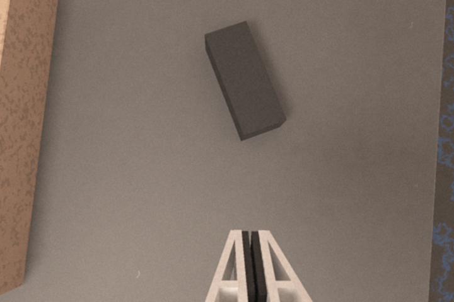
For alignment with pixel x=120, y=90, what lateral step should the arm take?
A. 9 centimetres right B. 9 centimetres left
B.
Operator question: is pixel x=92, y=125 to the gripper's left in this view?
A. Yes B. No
A.
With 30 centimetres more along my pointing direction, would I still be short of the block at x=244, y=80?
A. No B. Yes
A.
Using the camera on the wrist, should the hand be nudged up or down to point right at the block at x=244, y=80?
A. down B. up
B.
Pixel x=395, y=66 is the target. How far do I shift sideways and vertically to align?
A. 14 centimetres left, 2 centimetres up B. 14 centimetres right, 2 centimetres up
B.
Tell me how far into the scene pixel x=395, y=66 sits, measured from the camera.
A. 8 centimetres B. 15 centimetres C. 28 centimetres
C.
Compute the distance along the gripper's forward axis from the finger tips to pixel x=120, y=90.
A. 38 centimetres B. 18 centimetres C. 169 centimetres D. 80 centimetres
B.
